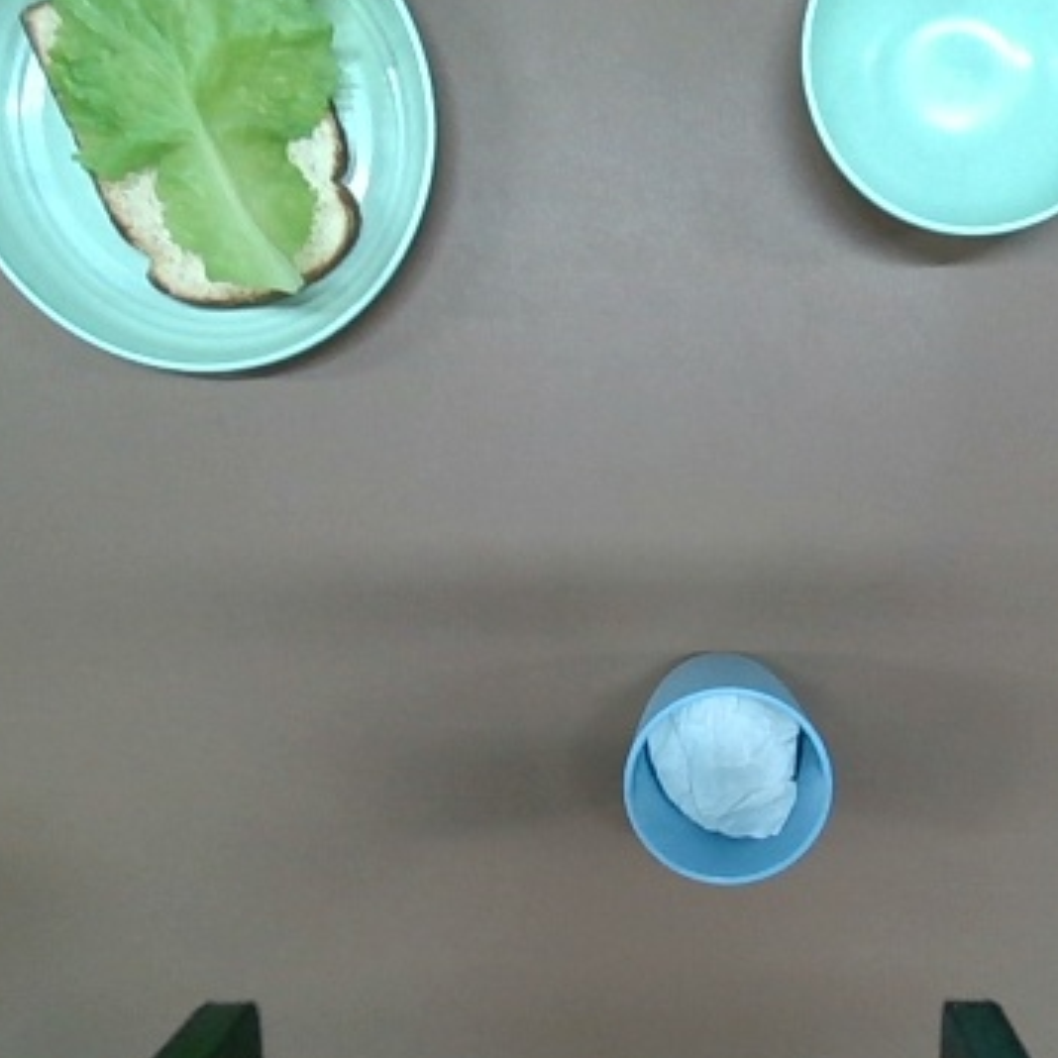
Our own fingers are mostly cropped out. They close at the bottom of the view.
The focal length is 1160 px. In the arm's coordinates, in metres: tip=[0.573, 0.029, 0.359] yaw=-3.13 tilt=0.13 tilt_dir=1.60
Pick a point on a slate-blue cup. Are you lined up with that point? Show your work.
Slate-blue cup: pixel (729, 842)
Going straight down, the gripper lands at: (652, 552)
Offset right in the picture ≈ 0.031 m
Offset up in the picture ≈ -0.108 m
Picture right, in the arm's axes = (cos(yaw), sin(yaw)) = (cos(-3.13), sin(-3.13)) = (-1.000, -0.012)
Picture up, in the arm's axes = (-sin(yaw), cos(yaw)) = (0.012, -1.000)
Move = offset right · picture right + offset up · picture up = 0.031 · (-1.000, -0.012) + (-0.108) · (0.012, -1.000) = (-0.032, 0.108) m
Target = tip + move = (0.573, 0.029) + (-0.032, 0.108) = (0.541, 0.137) m
Length of the move = √((-0.032)² + 0.108²) = 0.113 m
Lined up (within 0.02 m)? 0.113 ≥ 0.02, so no
